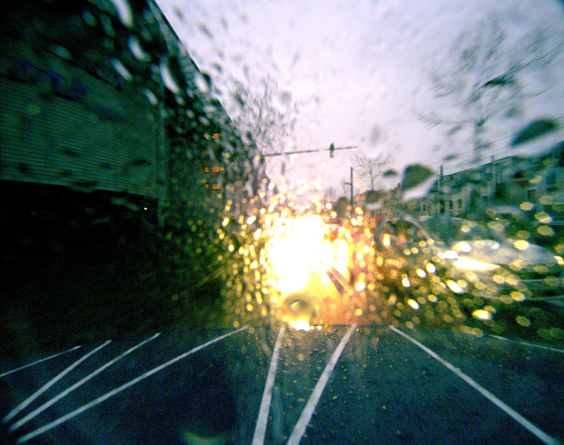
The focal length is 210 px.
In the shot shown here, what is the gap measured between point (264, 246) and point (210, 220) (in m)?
25.1

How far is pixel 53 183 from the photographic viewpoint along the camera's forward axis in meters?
13.7

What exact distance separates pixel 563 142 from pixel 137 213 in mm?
27413

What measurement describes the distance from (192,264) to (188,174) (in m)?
32.7

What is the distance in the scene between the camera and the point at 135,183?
18721mm

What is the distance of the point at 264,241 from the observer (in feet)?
48.7

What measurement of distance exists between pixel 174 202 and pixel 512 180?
38800 millimetres

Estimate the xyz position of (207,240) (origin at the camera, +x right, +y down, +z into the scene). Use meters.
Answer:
(-5.56, 1.31, 15.73)

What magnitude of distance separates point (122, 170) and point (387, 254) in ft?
67.5

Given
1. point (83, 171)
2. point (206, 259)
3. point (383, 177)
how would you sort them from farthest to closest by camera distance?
point (383, 177) > point (83, 171) > point (206, 259)

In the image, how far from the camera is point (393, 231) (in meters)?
5.58

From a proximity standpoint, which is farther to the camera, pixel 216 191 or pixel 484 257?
pixel 216 191

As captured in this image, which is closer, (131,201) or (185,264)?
(185,264)

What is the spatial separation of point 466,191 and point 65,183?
67725 millimetres

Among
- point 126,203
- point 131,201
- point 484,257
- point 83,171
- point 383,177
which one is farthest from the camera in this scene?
point 383,177

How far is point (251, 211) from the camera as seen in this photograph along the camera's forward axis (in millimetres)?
56292

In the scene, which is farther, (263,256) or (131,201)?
(131,201)

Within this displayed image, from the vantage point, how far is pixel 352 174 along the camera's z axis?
28955mm

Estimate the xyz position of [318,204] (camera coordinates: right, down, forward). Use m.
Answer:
(12.83, -6.46, 73.80)

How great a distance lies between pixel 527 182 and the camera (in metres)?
7.06

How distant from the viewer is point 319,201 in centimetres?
7309

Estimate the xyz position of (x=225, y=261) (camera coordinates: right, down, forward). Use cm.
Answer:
(-198, 137, 750)

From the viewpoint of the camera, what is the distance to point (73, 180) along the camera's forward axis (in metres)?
14.5
